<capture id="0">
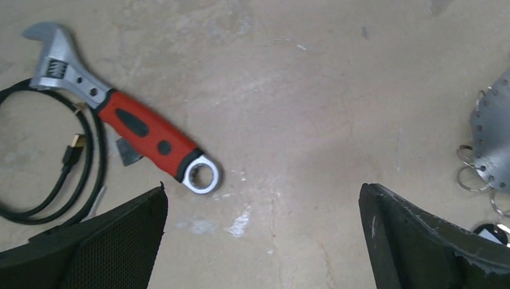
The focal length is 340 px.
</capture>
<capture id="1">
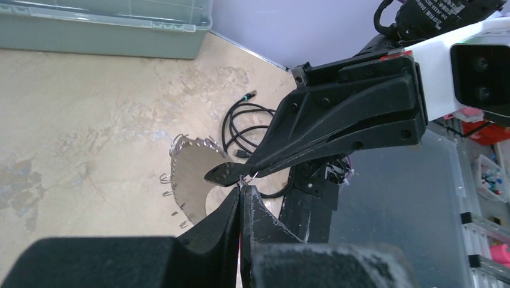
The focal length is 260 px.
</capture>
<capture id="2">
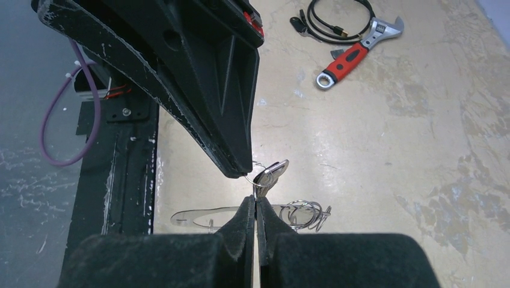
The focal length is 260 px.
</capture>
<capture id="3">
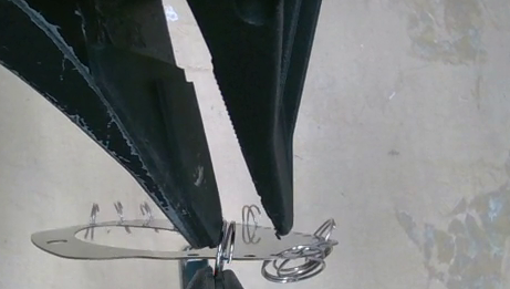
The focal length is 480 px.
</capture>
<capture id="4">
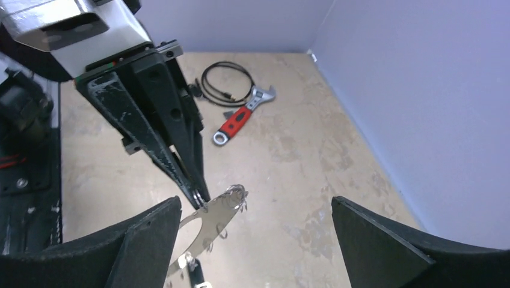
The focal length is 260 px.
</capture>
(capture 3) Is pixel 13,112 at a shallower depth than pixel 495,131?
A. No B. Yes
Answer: B
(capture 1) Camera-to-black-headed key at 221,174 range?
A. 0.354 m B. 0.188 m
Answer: B
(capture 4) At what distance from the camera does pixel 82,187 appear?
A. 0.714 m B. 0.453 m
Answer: B
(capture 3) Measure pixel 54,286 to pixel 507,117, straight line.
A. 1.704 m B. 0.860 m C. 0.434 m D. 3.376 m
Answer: C
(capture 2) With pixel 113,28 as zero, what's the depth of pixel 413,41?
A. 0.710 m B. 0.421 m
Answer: B
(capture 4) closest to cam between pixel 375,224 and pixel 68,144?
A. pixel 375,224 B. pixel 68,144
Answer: A
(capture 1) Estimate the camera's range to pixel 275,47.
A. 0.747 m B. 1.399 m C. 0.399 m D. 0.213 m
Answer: A
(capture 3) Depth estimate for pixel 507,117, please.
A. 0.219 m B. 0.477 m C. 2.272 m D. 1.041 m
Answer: B
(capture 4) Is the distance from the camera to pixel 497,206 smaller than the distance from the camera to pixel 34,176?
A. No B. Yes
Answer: A
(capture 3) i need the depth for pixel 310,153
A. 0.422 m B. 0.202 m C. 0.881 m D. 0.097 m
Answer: A
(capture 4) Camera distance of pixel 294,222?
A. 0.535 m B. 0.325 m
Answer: A
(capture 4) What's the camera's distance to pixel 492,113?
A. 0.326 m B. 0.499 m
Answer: B
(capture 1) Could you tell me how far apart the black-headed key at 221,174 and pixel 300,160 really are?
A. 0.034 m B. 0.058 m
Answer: B
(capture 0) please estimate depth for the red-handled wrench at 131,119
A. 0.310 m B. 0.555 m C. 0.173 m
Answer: A
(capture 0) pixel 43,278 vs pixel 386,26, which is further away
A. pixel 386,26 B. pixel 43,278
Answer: A
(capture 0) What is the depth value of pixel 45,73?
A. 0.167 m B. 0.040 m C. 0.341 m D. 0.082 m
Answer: C
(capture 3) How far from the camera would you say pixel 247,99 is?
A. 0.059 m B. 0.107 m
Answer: B
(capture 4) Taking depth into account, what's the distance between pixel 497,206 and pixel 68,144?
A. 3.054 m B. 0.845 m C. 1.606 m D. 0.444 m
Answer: B
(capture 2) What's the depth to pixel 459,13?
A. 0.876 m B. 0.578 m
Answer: B
